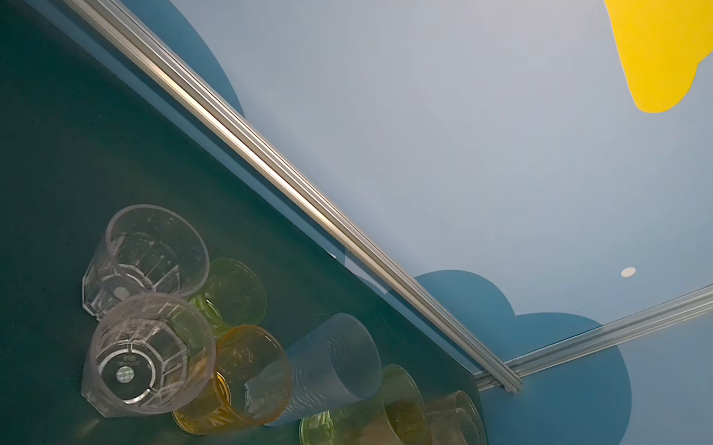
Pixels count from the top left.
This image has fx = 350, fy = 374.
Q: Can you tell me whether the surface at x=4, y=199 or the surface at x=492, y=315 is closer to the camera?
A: The surface at x=4, y=199.
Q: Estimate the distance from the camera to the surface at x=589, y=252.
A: 0.645 m.
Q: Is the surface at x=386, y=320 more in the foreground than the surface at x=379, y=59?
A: No.
